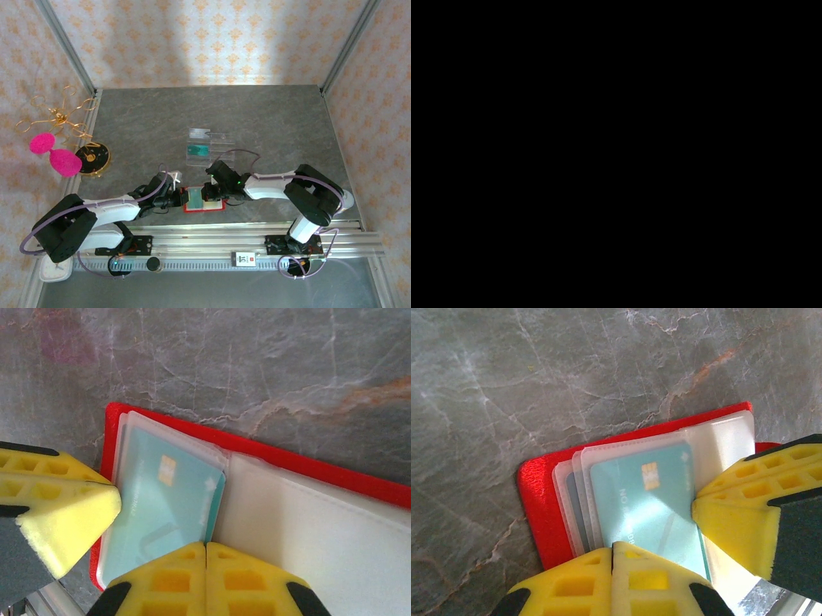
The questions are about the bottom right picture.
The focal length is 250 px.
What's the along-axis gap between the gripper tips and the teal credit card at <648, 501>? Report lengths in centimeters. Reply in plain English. To be level with the teal credit card at <648, 501>, the gripper must still advance 1.8cm.
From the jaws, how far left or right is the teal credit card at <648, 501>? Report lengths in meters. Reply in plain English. The lateral move that lines the hand up with the teal credit card at <648, 501> is 0.013m to the right.
